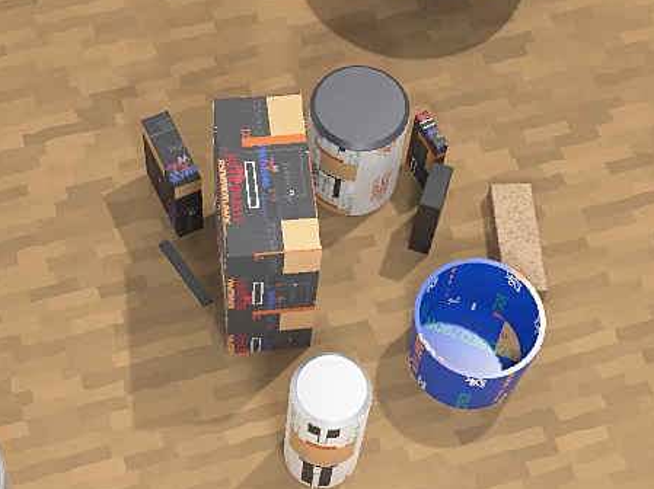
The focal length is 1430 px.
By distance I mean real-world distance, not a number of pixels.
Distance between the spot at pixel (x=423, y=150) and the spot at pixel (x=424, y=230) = 6.6 cm
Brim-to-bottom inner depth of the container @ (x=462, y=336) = 6.3 cm
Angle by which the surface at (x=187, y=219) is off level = 90 degrees
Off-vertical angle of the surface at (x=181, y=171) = 90 degrees
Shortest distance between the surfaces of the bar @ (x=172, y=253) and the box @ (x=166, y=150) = 0.8 cm
